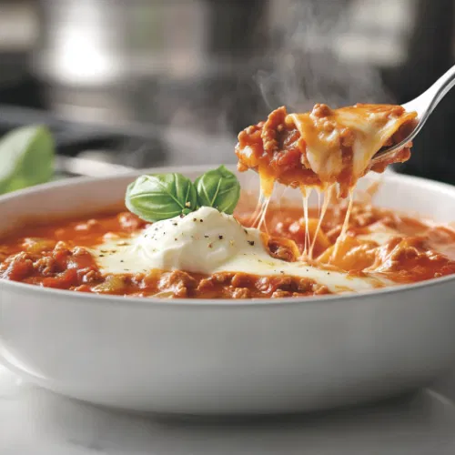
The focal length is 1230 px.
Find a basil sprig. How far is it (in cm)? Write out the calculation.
Position in the image: (182, 194)
Edge pixels: (125, 200), (239, 187)
Size in pixels = sqrt((239 - 125)^2 + (200 - 187)^2) = 115 px
True size: about 4.2 cm
Depth = focal length * true size / size in pixels = 1230 * 4.2 / 115 = 44.9 cm
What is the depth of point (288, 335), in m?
0.33
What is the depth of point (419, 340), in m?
0.34
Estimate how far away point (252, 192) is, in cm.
51.7
